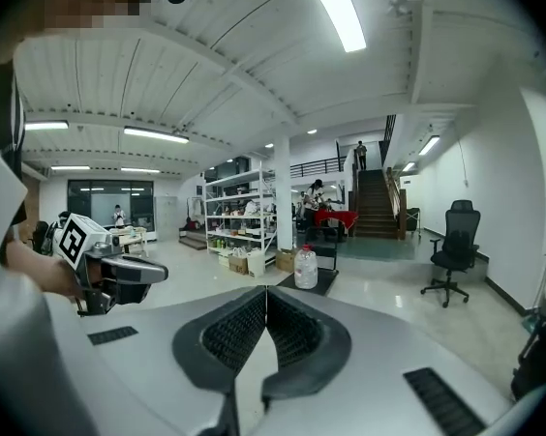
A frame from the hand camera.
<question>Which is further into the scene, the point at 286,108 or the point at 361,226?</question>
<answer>point at 361,226</answer>
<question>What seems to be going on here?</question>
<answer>Someone handling gripper devices indoors</answer>
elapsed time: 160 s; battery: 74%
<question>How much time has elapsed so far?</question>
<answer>160 seconds have elapsed.</answer>
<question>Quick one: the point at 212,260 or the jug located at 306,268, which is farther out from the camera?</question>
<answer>point at 212,260</answer>
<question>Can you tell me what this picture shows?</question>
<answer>A wide-angle view from a gripper shows a bright workshop-like room with white shelves, a staircase, an office chair, a few people in the background, and another handheld device with a square black-and-white marker on the left.</answer>
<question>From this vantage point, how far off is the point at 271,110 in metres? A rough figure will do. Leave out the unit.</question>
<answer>2.3</answer>
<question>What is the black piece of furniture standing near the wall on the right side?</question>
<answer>It is an office chair on wheels.</answer>
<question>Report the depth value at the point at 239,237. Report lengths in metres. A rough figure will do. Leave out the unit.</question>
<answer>2.9</answer>
